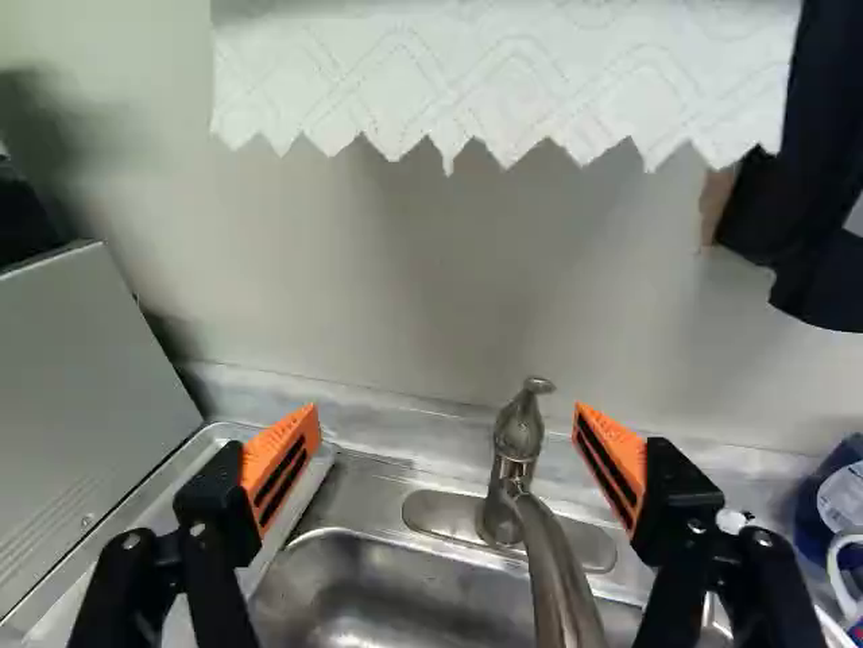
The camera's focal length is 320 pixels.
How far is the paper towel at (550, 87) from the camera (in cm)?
11.1
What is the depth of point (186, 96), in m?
0.313
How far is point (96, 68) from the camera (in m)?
0.314
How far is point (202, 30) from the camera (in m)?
0.278
